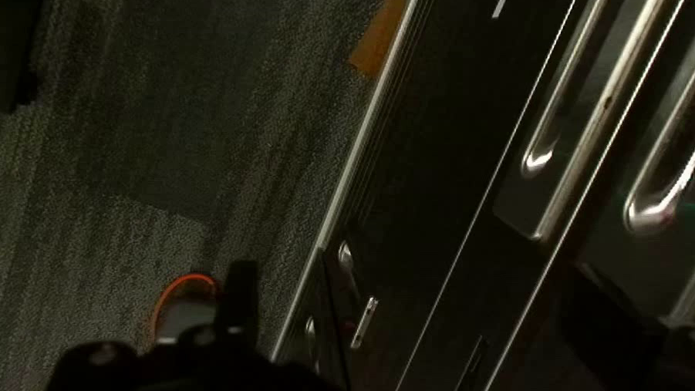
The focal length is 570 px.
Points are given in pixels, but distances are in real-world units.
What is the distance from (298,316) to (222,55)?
42.8 cm

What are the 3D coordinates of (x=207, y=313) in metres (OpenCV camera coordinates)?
(-0.250, 0.210, 0.987)

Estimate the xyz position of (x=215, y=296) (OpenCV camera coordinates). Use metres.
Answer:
(-0.239, 0.183, 1.007)

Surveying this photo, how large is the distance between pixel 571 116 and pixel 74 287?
928mm

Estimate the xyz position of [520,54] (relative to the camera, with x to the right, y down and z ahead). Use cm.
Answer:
(10.5, -8.7, 35.7)

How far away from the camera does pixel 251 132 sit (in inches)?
36.65

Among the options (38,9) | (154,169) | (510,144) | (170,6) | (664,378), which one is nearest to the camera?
(664,378)

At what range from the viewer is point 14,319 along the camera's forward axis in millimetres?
967

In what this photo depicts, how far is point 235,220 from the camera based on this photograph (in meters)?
0.971

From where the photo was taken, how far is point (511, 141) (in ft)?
1.088

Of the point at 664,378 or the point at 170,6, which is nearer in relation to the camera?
the point at 664,378

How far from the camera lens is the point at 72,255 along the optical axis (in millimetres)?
949

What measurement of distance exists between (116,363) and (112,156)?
35.02 inches

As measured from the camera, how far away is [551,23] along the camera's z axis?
330 mm

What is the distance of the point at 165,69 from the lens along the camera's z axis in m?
0.885

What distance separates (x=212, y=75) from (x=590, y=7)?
703 millimetres

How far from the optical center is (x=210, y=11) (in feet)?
2.855

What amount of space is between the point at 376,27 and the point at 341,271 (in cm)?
43.7

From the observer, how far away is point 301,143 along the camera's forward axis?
3.102 ft

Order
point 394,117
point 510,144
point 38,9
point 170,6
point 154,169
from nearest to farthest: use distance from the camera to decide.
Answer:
point 510,144 < point 394,117 < point 38,9 < point 170,6 < point 154,169

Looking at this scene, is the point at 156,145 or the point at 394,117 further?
the point at 156,145

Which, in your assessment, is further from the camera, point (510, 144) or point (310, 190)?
point (310, 190)

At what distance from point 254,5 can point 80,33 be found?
0.273m
